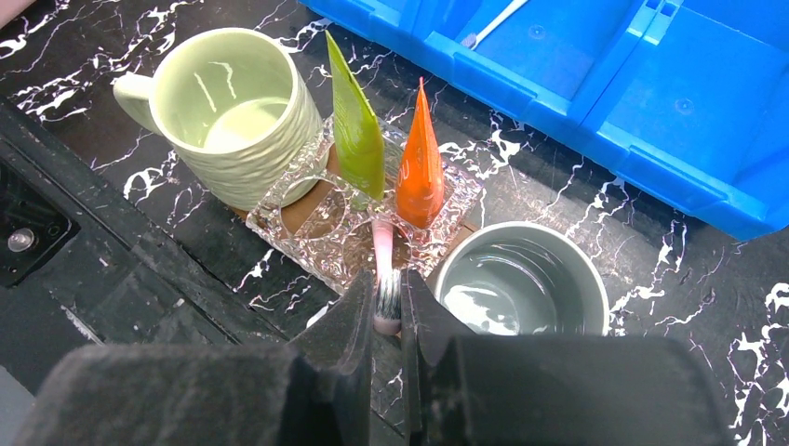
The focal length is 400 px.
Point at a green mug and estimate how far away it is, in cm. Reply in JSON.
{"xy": [222, 101], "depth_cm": 30.9}
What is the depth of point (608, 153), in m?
0.311
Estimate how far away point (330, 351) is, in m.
0.076
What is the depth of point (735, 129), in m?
0.360
